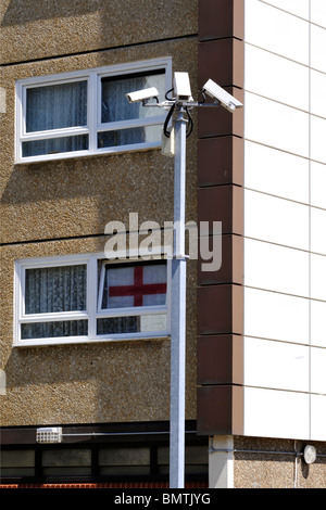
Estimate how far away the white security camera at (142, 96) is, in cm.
1472.7
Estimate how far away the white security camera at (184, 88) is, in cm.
1449.2
